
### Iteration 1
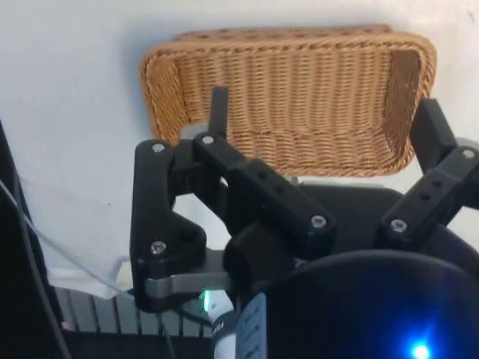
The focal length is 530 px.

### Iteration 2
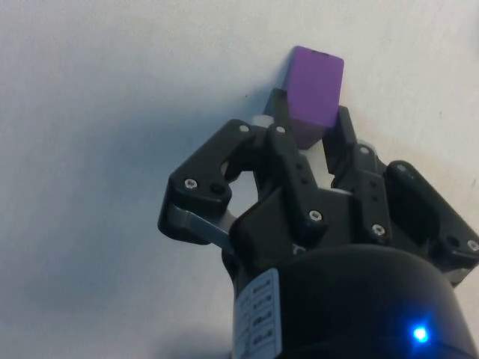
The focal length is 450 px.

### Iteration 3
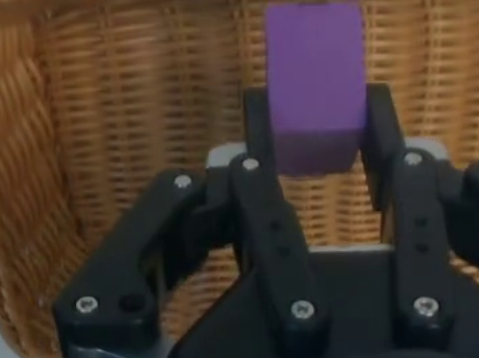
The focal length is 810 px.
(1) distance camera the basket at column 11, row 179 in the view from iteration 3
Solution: 338 millimetres
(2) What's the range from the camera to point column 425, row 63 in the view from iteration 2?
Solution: 257 millimetres
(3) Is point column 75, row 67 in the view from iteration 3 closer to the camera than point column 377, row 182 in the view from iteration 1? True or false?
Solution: True
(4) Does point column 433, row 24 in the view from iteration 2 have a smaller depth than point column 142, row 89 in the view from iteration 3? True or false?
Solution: True
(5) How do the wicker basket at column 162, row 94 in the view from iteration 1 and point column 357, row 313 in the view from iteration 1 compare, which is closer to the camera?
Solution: Point column 357, row 313 in the view from iteration 1
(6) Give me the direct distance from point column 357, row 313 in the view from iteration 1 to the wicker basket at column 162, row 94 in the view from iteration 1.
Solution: 508 millimetres
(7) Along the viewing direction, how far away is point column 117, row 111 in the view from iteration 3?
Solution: 358 millimetres
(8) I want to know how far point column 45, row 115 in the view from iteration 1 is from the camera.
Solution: 675 millimetres
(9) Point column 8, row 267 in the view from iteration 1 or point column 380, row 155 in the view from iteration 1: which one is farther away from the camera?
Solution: Point column 8, row 267 in the view from iteration 1
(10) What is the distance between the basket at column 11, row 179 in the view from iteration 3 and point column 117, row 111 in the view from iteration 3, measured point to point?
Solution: 55 millimetres
